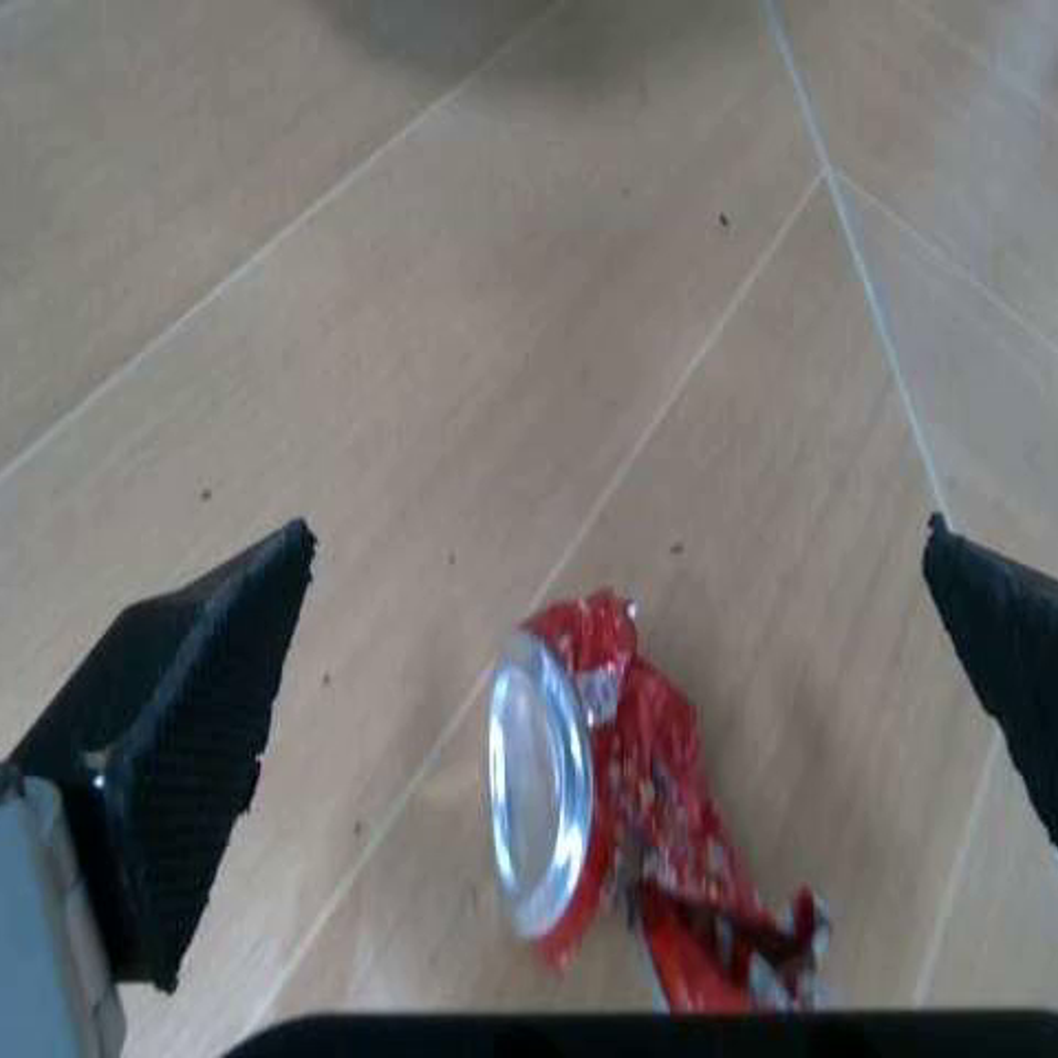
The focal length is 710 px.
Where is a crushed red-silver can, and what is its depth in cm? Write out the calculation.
Position in the image: (602, 810)
Edges: (509, 915), (706, 789)
Size in the image = √((706 − 509)² + (915 − 789)²) = 234 px
Real size ≈ 5.5 cm
Depth = focal length × real size / size in the image = 710 × 5.5 / 234 = 16.7 cm
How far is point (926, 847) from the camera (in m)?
0.221
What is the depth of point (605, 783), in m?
0.171
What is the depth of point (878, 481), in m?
0.273
